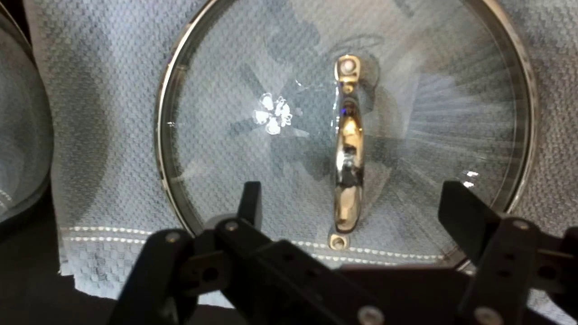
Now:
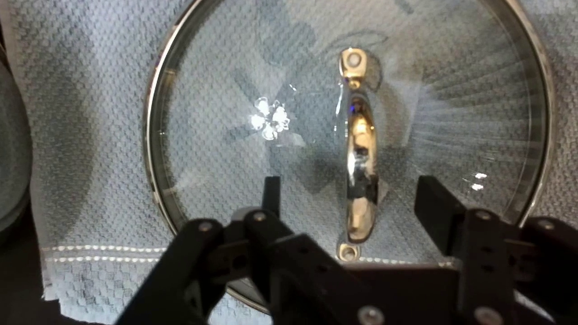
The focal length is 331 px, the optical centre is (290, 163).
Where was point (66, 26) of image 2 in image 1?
[87, 26]
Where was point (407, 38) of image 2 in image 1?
[402, 45]
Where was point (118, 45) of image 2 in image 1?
[134, 44]
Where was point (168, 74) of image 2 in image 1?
[179, 70]
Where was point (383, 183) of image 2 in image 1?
[374, 180]
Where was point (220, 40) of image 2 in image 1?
[227, 42]
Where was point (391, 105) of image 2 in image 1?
[385, 107]
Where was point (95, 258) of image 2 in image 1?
[108, 239]
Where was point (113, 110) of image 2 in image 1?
[127, 104]
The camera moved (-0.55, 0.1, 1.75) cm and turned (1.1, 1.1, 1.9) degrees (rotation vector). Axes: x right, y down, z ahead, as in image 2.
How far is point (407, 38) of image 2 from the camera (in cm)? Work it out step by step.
Match in image 1: (402, 45)
Lens distortion: small
Without the rotation = (402, 45) rotated by (-1.1, -1.1, -1.9) degrees = (390, 49)
Shift in x = 390 - 407 = -17 px
Pixels from centre = 390 - 290 = 100 px
Depth = (focal length × move right - pixels from centre × move ahead) / shift = (331 × (-0.55) - 100 × 1.75) / (-17) = (-182.05 - 175) / (-17) = -357.05 / (-17) = 21.0 cm
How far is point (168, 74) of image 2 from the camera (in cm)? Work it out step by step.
Match in image 1: (179, 70)
Lens distortion: small
Without the rotation = (179, 70) rotated by (-1.1, -1.1, -1.9) degrees = (170, 80)
Shift in y = 80 - 74 = 6 px, too small to triangulate
Estimated depth ≈ 21.3 cm
